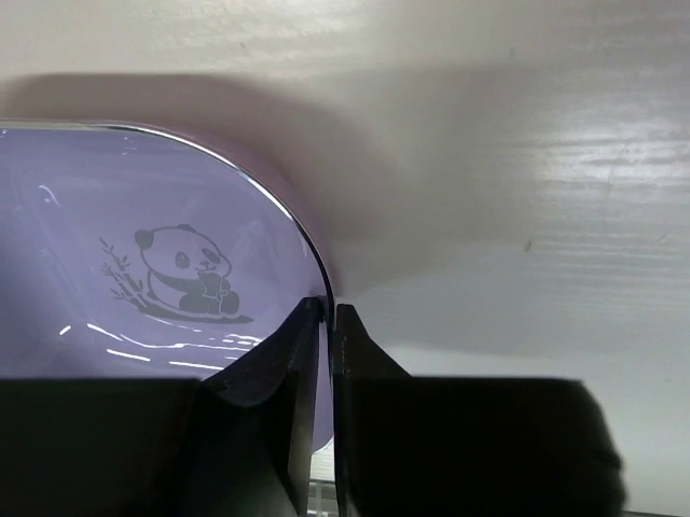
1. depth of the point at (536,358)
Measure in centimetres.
17 centimetres
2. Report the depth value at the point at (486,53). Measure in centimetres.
10 centimetres
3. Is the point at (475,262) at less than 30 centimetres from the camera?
yes
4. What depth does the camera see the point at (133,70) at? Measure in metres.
0.12 metres
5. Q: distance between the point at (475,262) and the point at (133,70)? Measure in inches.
5 inches
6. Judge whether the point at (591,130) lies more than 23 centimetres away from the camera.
no
